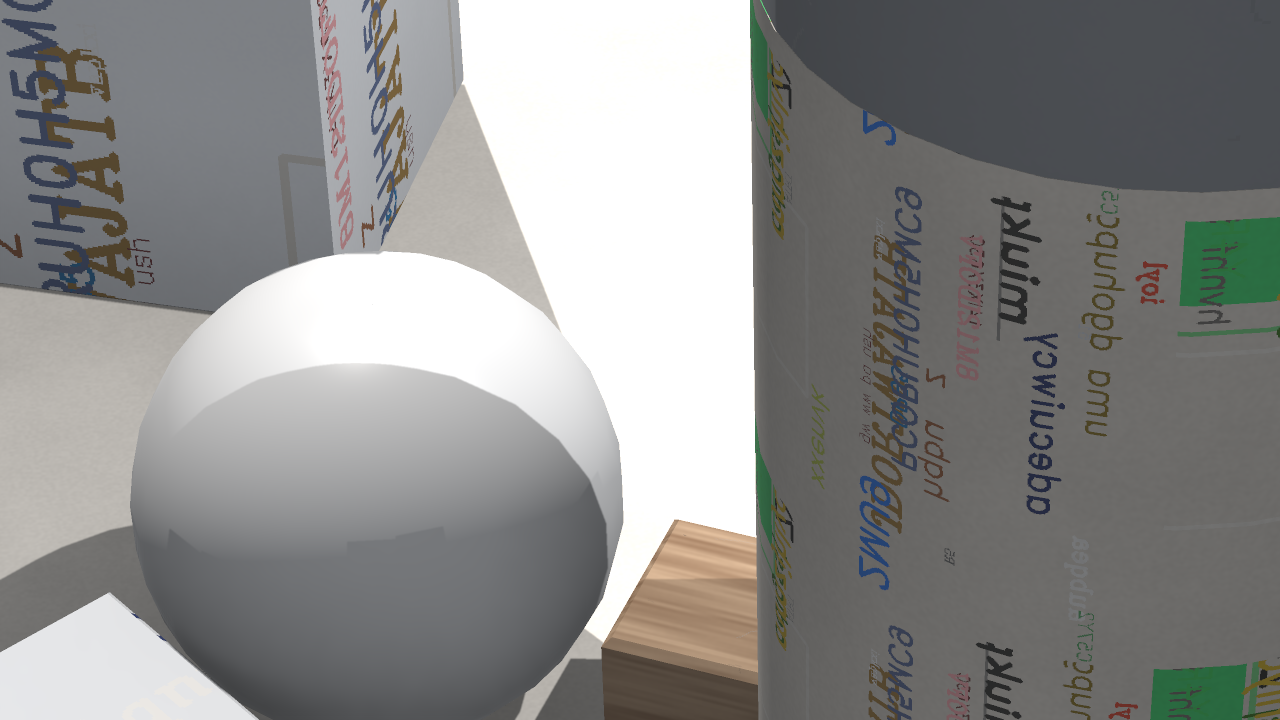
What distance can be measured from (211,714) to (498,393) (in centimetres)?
5.6

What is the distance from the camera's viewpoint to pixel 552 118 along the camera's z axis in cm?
67.5

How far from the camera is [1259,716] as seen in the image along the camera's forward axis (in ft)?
1.433

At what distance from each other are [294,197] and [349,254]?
7.7 cm

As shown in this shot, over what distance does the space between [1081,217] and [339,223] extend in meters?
0.243

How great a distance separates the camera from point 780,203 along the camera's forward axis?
1.406ft

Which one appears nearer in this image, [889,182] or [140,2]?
[889,182]

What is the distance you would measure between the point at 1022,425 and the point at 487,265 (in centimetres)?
23.9

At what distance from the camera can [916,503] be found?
429 millimetres

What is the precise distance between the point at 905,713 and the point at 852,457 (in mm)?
33

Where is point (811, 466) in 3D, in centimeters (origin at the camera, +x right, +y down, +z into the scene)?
(1.9, 1.2, 44.3)

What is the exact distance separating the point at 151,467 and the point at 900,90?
0.545 feet

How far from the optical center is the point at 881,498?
43.3cm

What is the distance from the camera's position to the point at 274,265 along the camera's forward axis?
626 millimetres

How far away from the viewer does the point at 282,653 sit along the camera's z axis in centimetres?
52.3

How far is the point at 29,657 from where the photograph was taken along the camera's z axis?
531mm

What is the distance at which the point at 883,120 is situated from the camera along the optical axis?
403 millimetres

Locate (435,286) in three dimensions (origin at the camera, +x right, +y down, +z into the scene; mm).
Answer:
(-27, -10, 532)

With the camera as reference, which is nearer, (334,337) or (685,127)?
(334,337)

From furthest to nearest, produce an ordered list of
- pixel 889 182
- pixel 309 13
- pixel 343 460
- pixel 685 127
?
pixel 685 127 > pixel 309 13 > pixel 343 460 > pixel 889 182

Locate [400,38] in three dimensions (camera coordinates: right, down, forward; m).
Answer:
(-0.038, -0.051, 0.642)

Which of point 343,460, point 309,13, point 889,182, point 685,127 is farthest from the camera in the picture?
point 685,127

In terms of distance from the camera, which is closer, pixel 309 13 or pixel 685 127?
pixel 309 13
